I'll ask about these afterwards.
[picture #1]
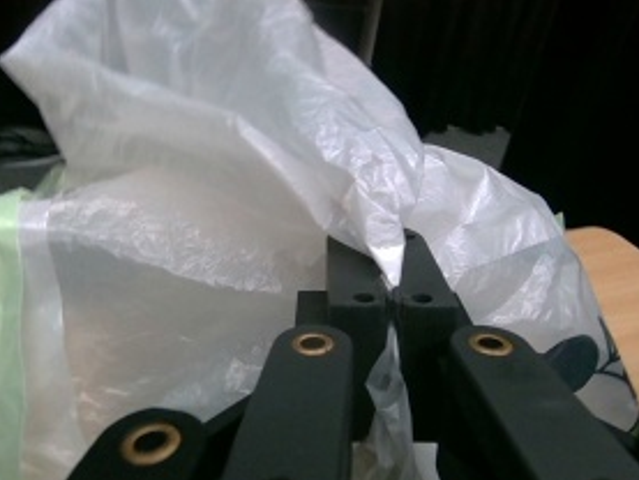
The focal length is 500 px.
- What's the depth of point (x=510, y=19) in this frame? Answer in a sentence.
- I'd say 2.13 m.
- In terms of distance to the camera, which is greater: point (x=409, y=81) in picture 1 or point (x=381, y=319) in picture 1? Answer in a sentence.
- I think point (x=409, y=81) in picture 1.
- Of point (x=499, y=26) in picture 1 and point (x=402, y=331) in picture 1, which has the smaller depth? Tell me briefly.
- Closer: point (x=402, y=331) in picture 1
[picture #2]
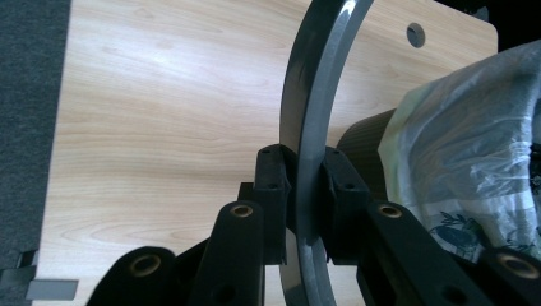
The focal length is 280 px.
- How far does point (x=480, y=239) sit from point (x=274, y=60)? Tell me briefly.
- Somewhere around 0.33 m.
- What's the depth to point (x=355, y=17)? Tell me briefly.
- 0.08 m from the camera.
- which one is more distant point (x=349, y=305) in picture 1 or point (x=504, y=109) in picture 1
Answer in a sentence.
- I'd go with point (x=504, y=109) in picture 1.
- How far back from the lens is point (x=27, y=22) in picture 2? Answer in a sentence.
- The camera is 0.82 m from point (x=27, y=22) in picture 2.
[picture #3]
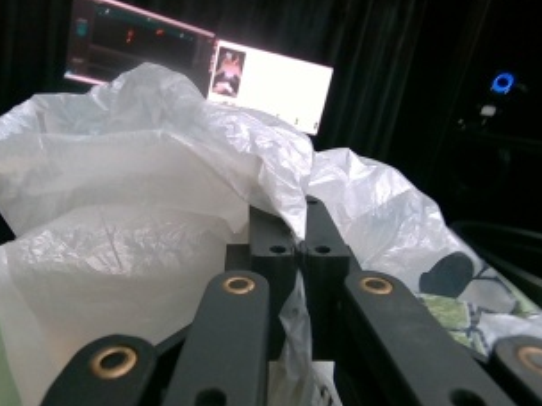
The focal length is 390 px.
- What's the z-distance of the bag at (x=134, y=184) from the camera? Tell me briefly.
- Approximately 0.14 m.
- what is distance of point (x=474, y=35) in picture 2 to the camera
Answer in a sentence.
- I'd estimate 0.60 m.
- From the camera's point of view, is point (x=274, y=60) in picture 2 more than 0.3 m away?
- Yes
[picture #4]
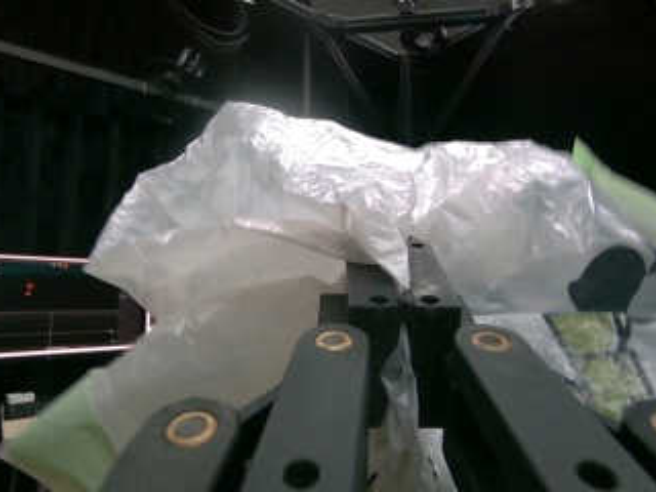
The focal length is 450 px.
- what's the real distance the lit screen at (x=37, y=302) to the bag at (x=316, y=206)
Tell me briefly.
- Around 1.78 m.
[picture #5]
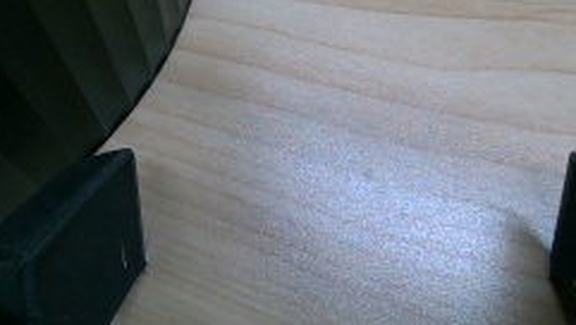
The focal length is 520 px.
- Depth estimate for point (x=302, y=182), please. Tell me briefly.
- Depth: 0.11 m.
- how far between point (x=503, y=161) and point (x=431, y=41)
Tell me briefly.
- About 0.03 m.
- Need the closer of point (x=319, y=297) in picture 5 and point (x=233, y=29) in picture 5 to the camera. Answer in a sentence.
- Point (x=319, y=297) in picture 5 is closer.
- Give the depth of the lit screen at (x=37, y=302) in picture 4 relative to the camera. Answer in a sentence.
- I'd estimate 1.57 m.
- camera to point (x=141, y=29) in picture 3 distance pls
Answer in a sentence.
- The camera is 1.61 m from point (x=141, y=29) in picture 3.
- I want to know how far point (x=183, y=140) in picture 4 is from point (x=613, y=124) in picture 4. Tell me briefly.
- About 1.79 m.
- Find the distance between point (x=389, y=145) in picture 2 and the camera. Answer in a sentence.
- I'd say 0.29 m.
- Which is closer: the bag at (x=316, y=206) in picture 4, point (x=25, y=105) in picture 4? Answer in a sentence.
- The bag at (x=316, y=206) in picture 4 is nearer the lens.
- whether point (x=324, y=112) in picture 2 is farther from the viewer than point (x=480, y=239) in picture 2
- No
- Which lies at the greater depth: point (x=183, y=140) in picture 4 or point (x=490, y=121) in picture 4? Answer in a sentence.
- Point (x=183, y=140) in picture 4 lies farther out.
